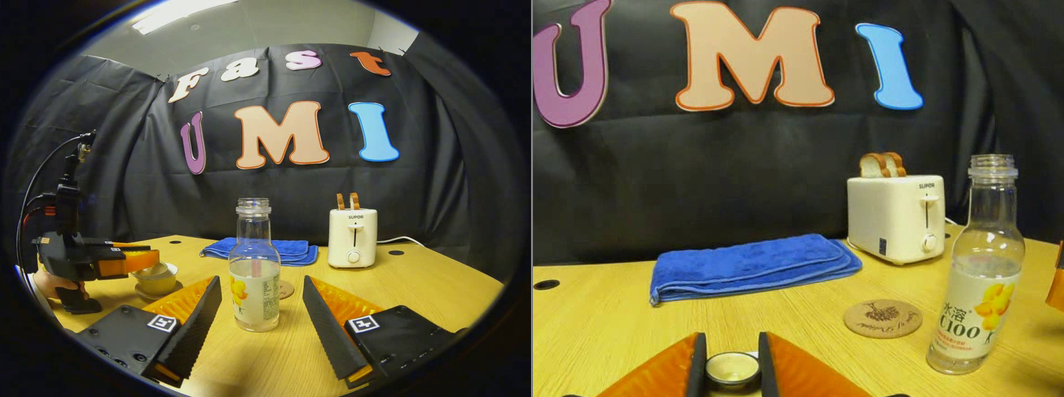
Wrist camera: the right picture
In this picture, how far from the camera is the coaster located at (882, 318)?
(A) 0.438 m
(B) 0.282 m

(B)

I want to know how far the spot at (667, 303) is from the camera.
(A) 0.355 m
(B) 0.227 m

(A)

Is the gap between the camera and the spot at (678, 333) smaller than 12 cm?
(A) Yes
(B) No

(B)

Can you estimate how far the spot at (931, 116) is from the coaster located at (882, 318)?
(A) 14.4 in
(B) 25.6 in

(B)

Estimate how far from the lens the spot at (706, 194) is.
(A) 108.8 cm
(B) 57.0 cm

(B)

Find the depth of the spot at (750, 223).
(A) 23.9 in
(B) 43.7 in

(A)

